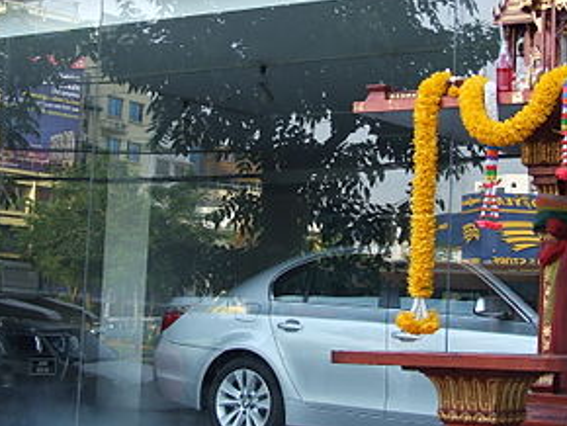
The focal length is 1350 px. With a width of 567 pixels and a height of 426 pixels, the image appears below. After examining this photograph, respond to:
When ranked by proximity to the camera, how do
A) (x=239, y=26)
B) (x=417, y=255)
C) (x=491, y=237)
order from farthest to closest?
(x=239, y=26), (x=491, y=237), (x=417, y=255)

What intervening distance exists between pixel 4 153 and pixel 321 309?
3.02 m

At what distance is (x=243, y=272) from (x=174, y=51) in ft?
5.01

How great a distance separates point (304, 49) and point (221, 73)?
638 mm

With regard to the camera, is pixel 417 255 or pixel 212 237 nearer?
pixel 417 255

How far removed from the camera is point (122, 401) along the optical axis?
8.59 m

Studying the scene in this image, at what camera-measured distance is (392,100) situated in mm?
5891

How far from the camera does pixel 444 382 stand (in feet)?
16.0

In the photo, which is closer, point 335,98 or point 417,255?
point 417,255

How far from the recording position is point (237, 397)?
8.05 m

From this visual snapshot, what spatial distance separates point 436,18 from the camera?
297 inches

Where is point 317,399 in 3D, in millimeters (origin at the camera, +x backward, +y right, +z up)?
(-7719, 194, -1055)

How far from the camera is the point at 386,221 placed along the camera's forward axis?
766cm

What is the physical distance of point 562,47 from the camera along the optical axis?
564 cm

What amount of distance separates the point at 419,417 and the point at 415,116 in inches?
89.2

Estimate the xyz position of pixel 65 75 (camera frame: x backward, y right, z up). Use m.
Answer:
(-9.19, -1.49, 0.94)

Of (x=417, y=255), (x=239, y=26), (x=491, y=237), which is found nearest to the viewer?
(x=417, y=255)

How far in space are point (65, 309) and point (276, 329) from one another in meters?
1.74

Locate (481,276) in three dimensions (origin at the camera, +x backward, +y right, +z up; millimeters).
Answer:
(-7155, 1049, -335)

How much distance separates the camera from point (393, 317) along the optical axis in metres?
7.58

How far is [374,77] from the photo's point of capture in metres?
7.93

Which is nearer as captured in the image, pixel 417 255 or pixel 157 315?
pixel 417 255

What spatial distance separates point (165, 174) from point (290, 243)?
1091 mm
